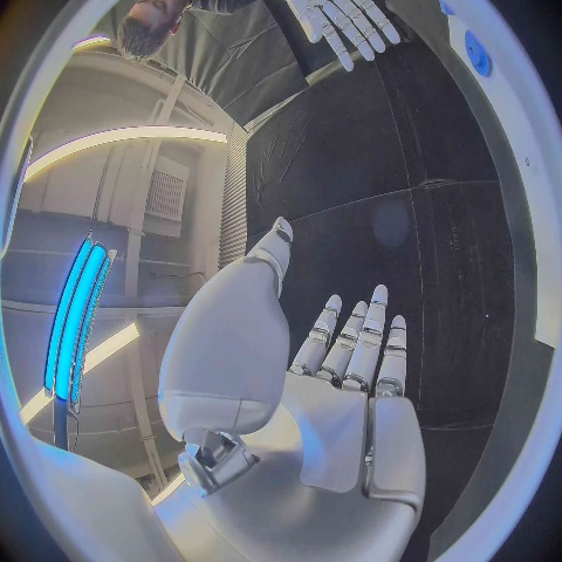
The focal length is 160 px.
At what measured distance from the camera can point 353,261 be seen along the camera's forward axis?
0.608 metres

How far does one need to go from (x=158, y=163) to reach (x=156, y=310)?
139.7 centimetres

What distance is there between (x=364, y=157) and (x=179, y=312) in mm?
2018

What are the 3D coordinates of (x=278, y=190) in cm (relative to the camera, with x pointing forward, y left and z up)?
(93.5, 3.4, 46.4)

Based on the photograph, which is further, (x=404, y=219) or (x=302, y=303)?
(x=302, y=303)

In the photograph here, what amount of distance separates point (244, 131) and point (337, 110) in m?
1.075

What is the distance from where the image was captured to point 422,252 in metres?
0.421

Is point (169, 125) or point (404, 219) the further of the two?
point (169, 125)

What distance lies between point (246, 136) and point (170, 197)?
1113 mm

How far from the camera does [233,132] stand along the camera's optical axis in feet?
4.914

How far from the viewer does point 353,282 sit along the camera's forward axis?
60.5cm

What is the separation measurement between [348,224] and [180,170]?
82.96 inches

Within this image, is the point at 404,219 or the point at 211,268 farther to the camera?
the point at 211,268

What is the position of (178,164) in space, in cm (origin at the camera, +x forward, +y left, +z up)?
(157.7, 134.7, 121.7)

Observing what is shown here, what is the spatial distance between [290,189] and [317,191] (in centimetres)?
19.2

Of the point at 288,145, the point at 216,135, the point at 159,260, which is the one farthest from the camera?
the point at 159,260

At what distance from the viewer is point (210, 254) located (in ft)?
5.360

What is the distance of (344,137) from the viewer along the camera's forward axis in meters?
0.608

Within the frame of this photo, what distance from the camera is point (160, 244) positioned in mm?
1548

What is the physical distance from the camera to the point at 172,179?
1546 mm

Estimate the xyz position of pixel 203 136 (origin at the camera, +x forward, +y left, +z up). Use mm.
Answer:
(1208, 792, 1157)

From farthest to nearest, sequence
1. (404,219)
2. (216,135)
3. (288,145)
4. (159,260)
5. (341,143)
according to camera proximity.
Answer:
(159,260)
(216,135)
(288,145)
(341,143)
(404,219)

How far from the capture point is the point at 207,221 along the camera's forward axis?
5.478 feet
